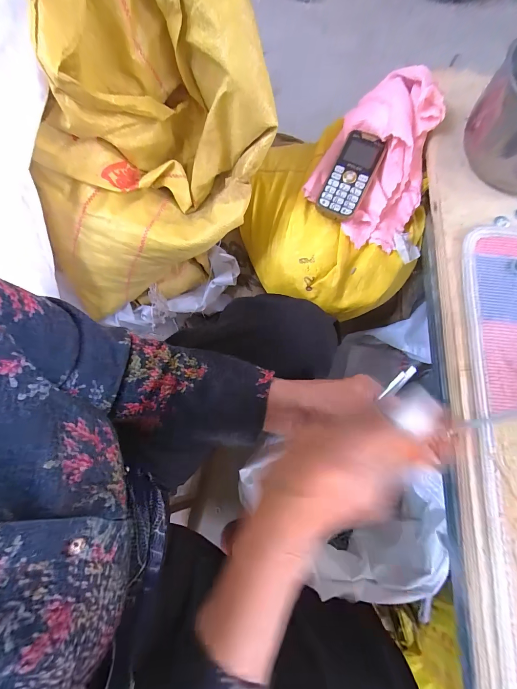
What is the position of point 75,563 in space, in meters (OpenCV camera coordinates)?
(-0.122, 0.146, 0.189)

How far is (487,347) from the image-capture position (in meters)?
0.313

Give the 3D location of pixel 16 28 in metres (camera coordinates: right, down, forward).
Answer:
(-0.266, -0.348, 0.312)

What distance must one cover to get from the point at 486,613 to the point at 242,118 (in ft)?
1.850

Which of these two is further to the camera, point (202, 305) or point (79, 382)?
point (202, 305)

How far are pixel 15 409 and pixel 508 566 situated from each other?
419mm

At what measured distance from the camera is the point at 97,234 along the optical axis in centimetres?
35.9

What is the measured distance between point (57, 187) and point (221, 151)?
0.208 meters

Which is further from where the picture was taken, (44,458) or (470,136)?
(470,136)

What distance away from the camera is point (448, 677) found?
456 millimetres

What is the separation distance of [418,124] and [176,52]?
0.320 metres

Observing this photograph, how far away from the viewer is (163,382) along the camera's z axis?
0.944 ft

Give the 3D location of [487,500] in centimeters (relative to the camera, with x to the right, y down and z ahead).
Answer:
(22.0, 14.9, 27.1)

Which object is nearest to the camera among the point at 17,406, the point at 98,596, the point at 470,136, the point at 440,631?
the point at 17,406

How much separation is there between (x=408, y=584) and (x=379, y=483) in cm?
31.0

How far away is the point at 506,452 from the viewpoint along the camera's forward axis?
0.284 m

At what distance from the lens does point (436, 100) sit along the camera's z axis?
0.369 m

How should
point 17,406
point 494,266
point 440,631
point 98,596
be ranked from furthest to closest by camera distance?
point 440,631, point 494,266, point 98,596, point 17,406

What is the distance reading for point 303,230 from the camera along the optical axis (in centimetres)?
42.3

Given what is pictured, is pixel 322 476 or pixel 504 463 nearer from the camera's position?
pixel 322 476

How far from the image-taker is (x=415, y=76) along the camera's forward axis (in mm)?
408

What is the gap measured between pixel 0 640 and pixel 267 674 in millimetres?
163

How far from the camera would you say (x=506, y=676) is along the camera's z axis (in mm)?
240
